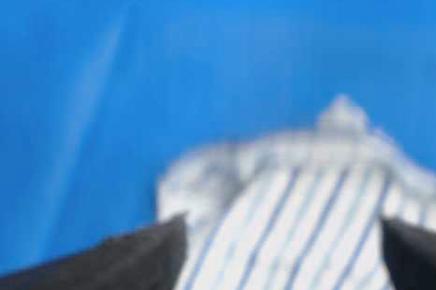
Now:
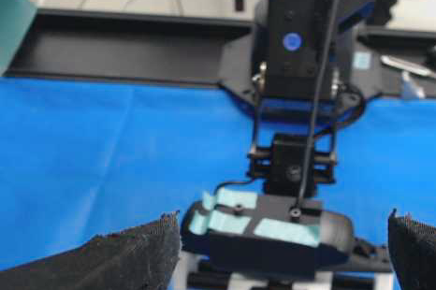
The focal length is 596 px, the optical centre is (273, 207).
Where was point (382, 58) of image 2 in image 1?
out of view
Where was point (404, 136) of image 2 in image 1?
out of view
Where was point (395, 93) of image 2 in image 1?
out of view
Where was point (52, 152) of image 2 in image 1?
out of view
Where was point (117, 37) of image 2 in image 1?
out of view
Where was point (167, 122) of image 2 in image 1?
out of view
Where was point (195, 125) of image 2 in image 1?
out of view
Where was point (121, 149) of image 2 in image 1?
out of view
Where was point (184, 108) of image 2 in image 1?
out of view
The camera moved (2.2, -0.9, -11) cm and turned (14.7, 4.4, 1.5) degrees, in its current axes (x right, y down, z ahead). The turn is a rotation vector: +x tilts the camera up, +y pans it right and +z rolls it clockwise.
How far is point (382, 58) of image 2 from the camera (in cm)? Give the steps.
Same point in image 1: out of view, so can't triangulate
Depth ≈ 84.5 cm
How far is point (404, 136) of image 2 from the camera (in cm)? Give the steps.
Same point in image 1: out of view, so can't triangulate
Depth ≈ 69.6 cm
